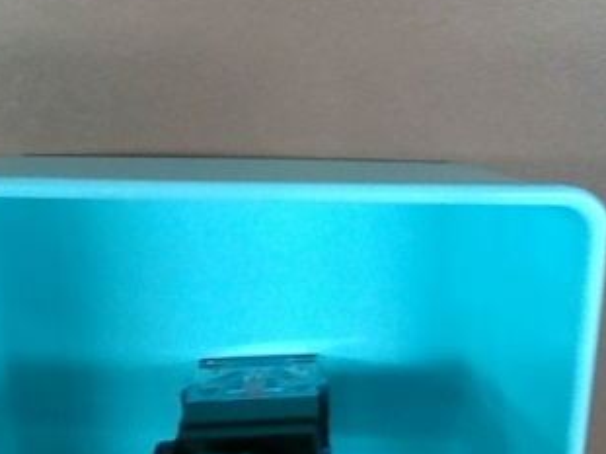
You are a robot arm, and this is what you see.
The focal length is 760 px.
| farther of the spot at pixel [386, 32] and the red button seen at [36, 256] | not in frame |
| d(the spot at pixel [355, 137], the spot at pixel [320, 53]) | 2.3 centimetres |
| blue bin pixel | [571, 338] |
